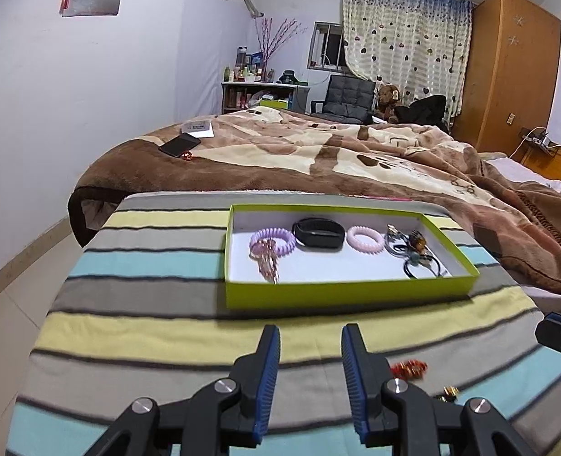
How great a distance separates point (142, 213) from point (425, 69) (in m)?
2.751

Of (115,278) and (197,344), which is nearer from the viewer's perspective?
(197,344)

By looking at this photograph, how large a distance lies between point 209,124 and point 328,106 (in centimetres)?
180.6

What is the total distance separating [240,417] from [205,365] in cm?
13.7

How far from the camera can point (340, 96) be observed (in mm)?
2393

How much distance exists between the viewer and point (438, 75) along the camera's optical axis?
205.6 cm

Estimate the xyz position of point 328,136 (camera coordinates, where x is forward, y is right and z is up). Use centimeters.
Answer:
(114.6, 19.9, 39.9)

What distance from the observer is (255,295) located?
227 mm

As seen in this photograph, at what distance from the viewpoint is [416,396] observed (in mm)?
62

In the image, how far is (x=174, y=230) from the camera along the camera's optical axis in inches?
13.61

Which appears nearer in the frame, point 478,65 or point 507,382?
point 507,382

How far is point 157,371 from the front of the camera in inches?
6.84

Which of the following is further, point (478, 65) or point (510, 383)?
point (478, 65)

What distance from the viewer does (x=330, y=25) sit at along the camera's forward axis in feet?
7.330

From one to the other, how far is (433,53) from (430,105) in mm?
567

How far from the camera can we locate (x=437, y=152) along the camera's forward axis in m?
1.132

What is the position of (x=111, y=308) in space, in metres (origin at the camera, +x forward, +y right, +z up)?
(0.220, -0.161, -0.070)
